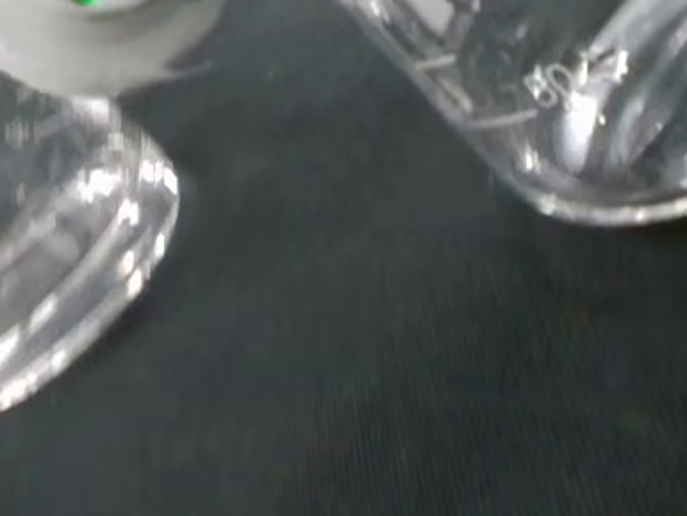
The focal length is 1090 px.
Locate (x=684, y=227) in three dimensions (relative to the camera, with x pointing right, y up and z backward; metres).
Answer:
(0.038, 0.003, -0.121)

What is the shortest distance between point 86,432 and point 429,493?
0.072 m

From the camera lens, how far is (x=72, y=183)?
19.2 centimetres

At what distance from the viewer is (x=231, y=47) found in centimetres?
25.6

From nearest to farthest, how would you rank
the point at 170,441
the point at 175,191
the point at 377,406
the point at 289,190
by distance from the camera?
the point at 377,406 < the point at 170,441 < the point at 289,190 < the point at 175,191

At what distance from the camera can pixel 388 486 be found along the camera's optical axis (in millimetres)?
121

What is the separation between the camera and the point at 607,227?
12.9 centimetres

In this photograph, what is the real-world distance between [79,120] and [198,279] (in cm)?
3.7

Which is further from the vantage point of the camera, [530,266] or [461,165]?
[461,165]

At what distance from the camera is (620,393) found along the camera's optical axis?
4.34 inches

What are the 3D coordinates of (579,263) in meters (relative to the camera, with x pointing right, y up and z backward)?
(0.028, -0.001, -0.128)

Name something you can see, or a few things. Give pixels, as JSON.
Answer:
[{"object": "held beaker", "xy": [648, 40]}]

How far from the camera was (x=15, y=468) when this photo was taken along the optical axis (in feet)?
0.574

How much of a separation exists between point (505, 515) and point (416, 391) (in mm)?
24

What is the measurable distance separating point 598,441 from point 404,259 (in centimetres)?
4.9

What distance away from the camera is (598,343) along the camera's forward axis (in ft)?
0.383

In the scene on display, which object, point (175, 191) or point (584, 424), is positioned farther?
point (175, 191)

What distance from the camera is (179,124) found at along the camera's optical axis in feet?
0.789
